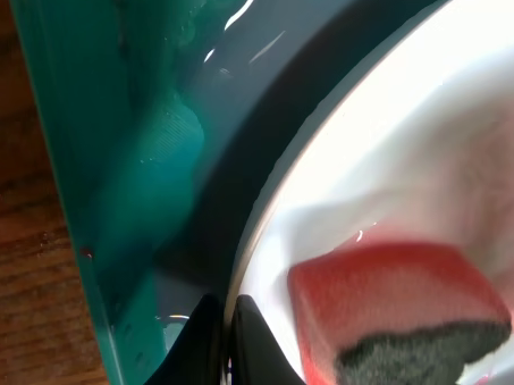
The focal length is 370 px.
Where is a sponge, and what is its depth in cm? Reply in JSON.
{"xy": [395, 306], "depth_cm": 9.4}
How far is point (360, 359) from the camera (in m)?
0.084
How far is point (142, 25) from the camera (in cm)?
6.9
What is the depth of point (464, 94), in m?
0.090
